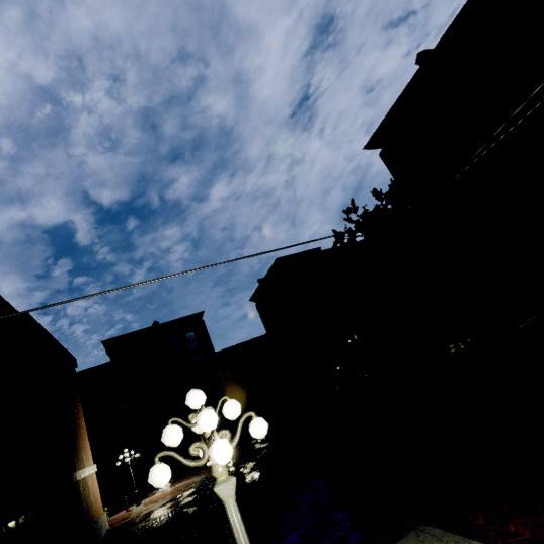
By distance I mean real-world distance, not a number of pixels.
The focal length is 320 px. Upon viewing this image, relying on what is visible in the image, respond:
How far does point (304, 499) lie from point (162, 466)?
29.0 feet

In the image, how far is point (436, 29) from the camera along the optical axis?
76.6m

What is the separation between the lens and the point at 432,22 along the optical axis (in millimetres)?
76331

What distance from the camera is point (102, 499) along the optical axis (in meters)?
27.3

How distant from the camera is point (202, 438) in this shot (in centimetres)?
439

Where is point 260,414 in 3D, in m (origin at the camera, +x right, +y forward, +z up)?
(-1.36, 36.00, -16.18)

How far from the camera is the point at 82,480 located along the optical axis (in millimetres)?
16004

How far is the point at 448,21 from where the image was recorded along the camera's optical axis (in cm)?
7454

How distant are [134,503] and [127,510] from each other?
3369 millimetres

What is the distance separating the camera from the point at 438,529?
6.10 metres

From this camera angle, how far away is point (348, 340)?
2621cm

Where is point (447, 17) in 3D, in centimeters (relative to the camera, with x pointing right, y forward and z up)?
(3819, 7436, 5552)

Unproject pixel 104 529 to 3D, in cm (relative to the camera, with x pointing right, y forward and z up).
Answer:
(-932, 1725, -1435)

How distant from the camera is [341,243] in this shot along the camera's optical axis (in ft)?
56.8
